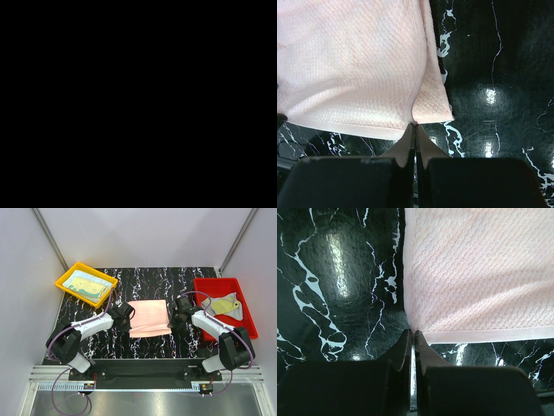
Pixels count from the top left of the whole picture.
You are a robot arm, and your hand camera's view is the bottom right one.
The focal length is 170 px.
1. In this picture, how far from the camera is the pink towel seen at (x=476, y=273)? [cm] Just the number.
15.5
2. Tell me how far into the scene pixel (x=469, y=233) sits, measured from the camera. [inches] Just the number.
5.5
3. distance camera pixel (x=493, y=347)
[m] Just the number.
0.216
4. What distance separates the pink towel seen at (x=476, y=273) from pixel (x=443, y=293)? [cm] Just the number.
3.5
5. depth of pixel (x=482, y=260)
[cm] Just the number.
15.2
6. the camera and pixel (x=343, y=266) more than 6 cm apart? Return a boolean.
true
